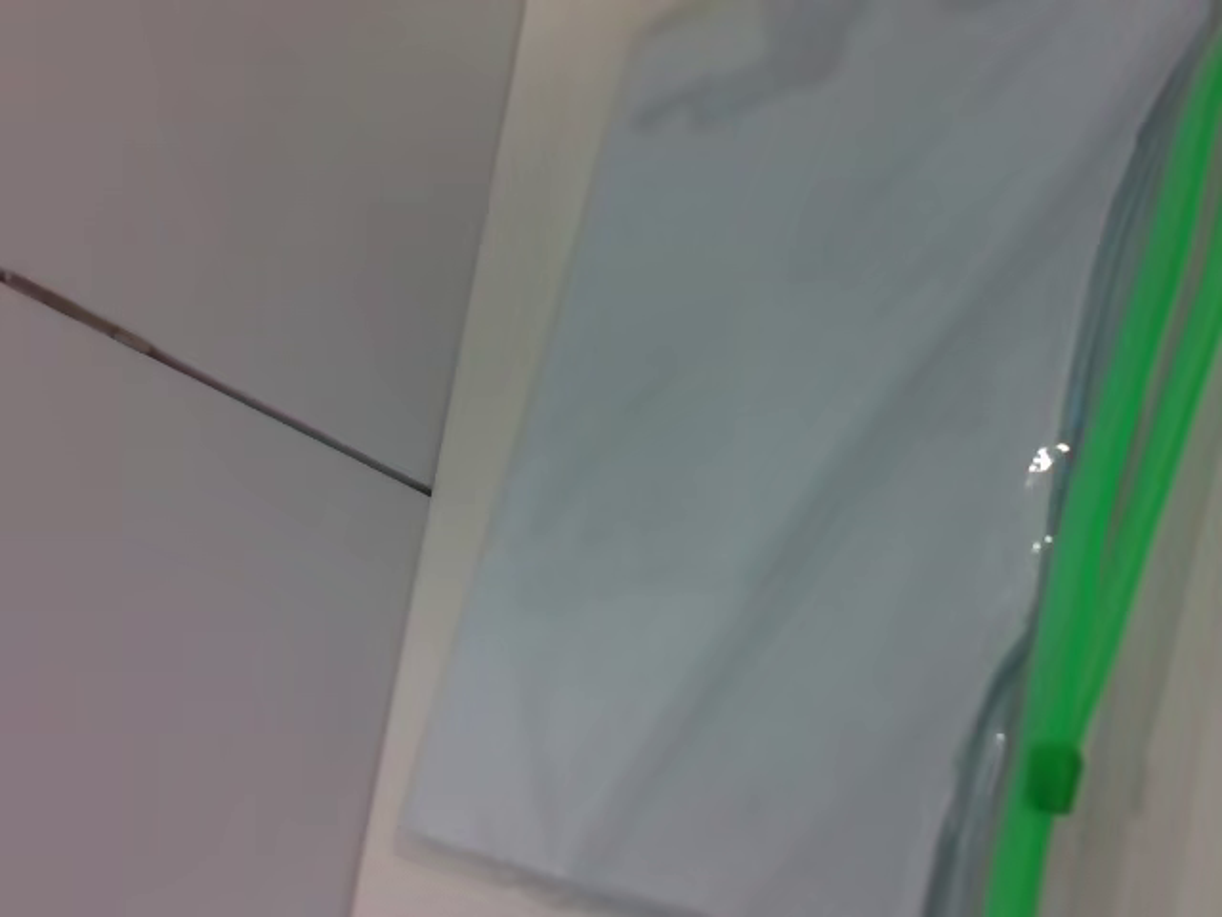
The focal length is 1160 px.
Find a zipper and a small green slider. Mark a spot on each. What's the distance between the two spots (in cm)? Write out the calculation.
Zipper: pixel (1127, 383), depth ≈ 28.0 cm
Small green slider: pixel (1053, 776), depth ≈ 25.7 cm
Difference across the image ≈ 9.2 cm
Depth difference = 28.0 - 25.7 = 2.3 cm
Distance = √(difference across the image² + depth difference²) = √(9.2² + 2.3²) = 9.5 cm
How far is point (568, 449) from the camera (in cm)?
41.4
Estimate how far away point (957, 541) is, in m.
0.29
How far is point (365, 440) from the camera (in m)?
0.44
